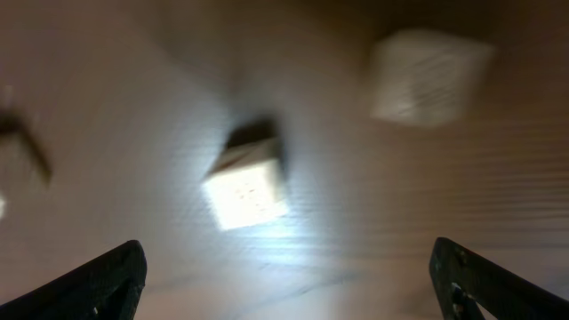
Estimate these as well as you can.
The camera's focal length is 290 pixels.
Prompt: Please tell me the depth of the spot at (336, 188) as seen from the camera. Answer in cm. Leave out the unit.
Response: 16.3

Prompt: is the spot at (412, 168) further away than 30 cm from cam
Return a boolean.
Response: False

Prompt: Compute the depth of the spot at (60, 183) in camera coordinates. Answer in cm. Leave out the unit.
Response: 16.4

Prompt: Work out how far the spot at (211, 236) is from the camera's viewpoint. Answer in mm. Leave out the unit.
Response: 177

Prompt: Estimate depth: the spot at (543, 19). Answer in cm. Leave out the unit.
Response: 12.8

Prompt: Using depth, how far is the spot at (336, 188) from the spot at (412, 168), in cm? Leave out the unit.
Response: 4.2

